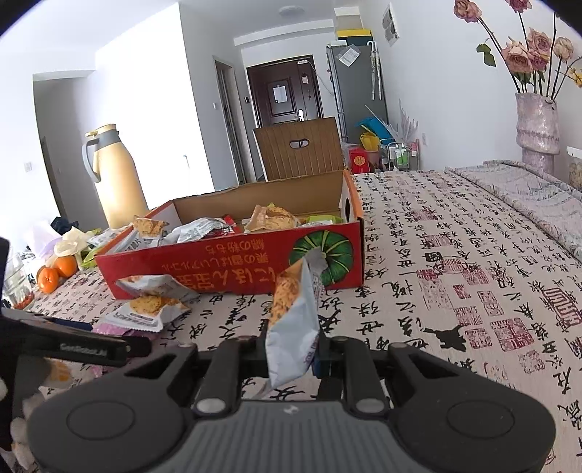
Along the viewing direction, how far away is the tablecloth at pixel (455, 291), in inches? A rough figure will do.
That's 9 inches.

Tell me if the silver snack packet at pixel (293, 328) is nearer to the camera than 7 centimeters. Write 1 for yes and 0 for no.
0

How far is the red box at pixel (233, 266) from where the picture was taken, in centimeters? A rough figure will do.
Its depth is about 26 centimeters.

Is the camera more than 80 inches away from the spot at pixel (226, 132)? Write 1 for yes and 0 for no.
1

